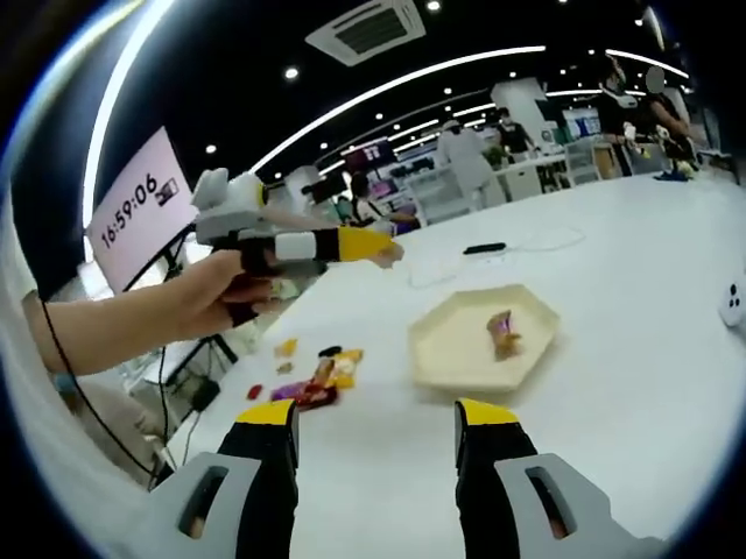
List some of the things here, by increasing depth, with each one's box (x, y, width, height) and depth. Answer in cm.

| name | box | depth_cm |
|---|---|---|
| cream octagonal plate | [409, 284, 151, 107] | 33.6 |
| yellow wrapped candy | [326, 349, 38, 40] | 36.3 |
| white cable | [407, 226, 179, 64] | 50.6 |
| yellow wrapped candy | [274, 339, 24, 20] | 52.3 |

